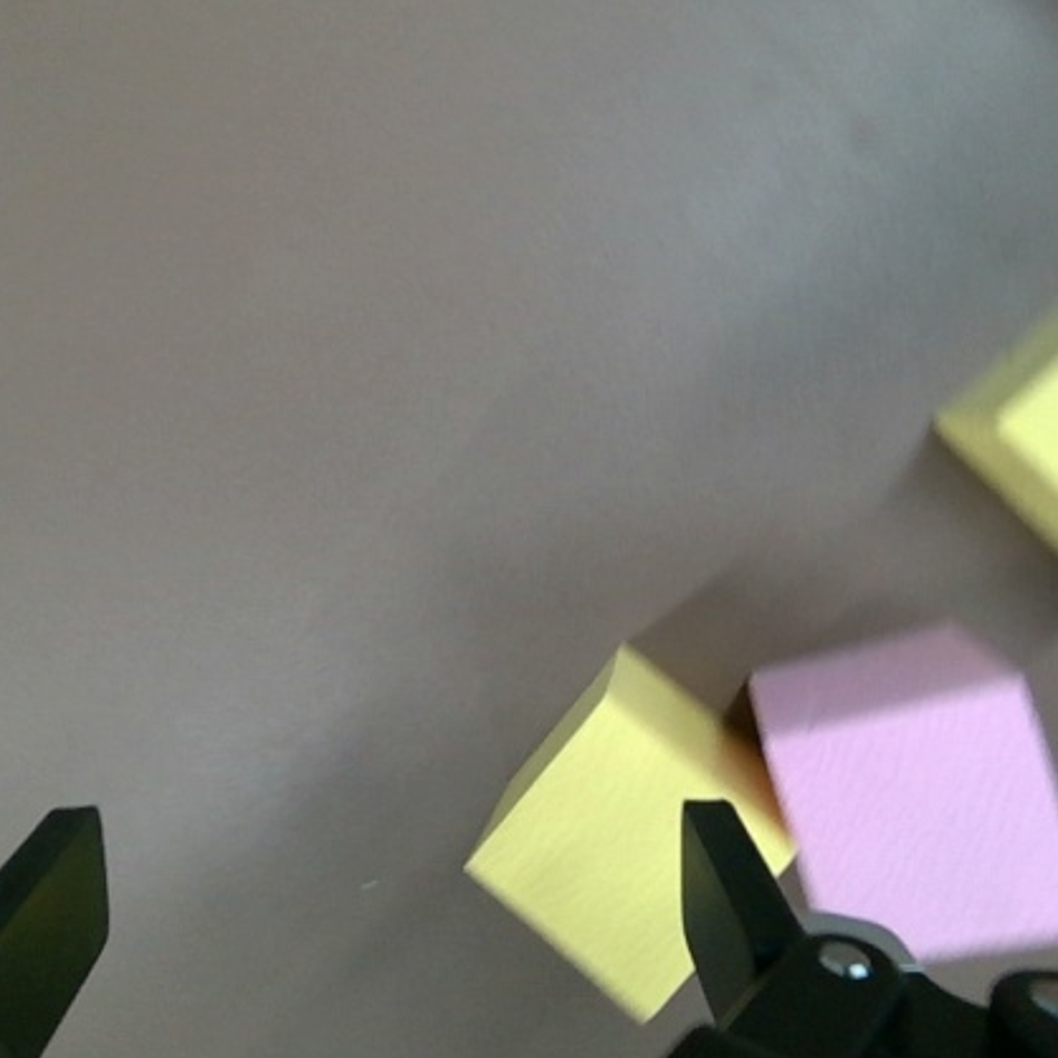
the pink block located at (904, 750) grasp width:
0.060m
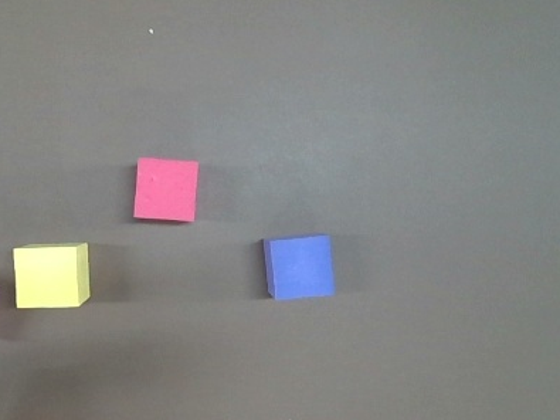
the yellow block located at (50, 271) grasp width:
0.071m
